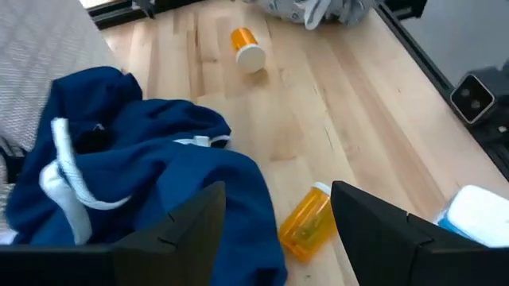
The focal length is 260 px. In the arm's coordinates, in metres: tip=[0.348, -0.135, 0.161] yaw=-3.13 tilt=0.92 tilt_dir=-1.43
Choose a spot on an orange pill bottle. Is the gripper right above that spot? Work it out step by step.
Orange pill bottle: pixel (306, 225)
Spot straight below the gripper: (297, 256)
Offset right in the image ≈ 0.011 m
Offset up in the image ≈ 0.025 m
Image right, in the arm's axes = (cos(yaw), sin(yaw)) = (cos(-3.13), sin(-3.13)) = (-1.000, -0.012)
Image up, in the arm's axes = (-sin(yaw), cos(yaw)) = (0.012, -1.000)
Move = offset right × image right + offset up × image up = 0.011 × (-1.000, -0.012) + 0.025 × (0.012, -1.000) = (-0.011, -0.025) m
Goal = tip + move = (0.348, -0.135) + (-0.011, -0.025) = (0.337, -0.160) m
Distance to move = √((-0.011)² + (-0.025)²) = 0.027 m
Lined up (within 0.02 m)? 0.027 ≥ 0.02, so no
